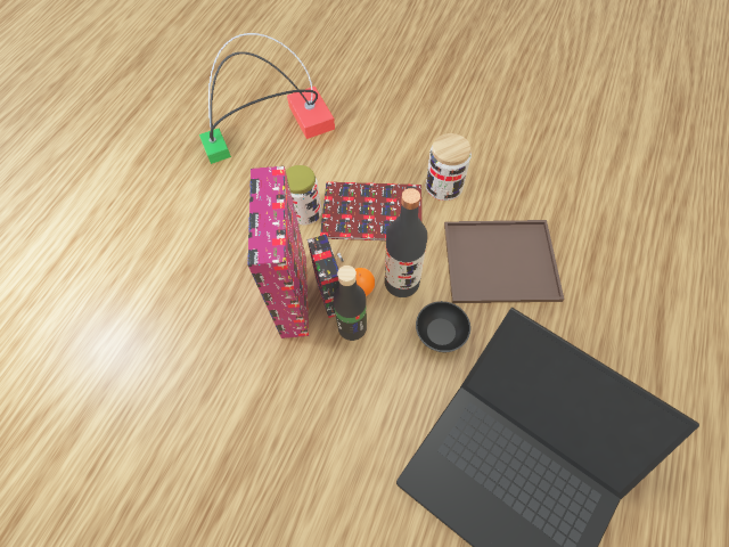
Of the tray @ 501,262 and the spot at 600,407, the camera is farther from the tray @ 501,262.
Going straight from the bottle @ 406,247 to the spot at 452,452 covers 37.6 cm.
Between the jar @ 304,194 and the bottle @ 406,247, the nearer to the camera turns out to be the bottle.
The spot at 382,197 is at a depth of 116.3 cm.
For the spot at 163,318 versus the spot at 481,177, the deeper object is the spot at 481,177.
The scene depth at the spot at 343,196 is 116.6 cm.
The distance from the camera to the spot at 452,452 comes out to 88.5 cm.
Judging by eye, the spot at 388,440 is 91.0 cm from the camera.
